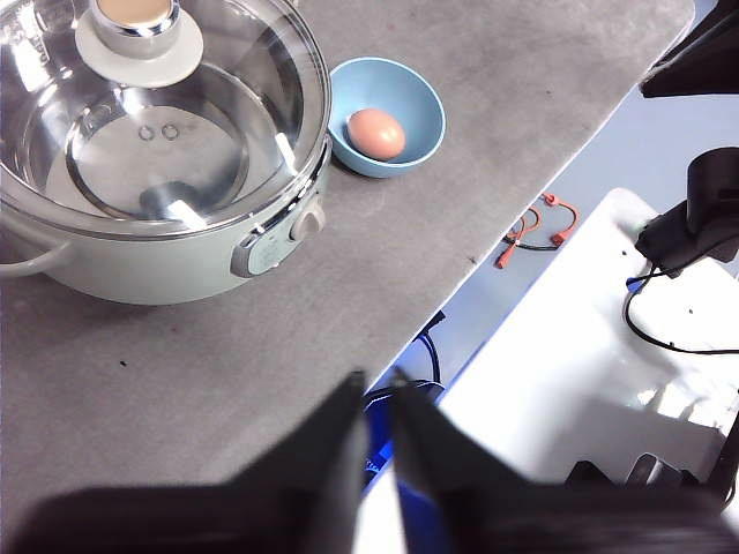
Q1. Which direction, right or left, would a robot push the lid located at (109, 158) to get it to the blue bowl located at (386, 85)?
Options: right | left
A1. right

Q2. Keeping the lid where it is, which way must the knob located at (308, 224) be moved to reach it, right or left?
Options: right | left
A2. left

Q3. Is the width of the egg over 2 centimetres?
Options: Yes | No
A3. Yes

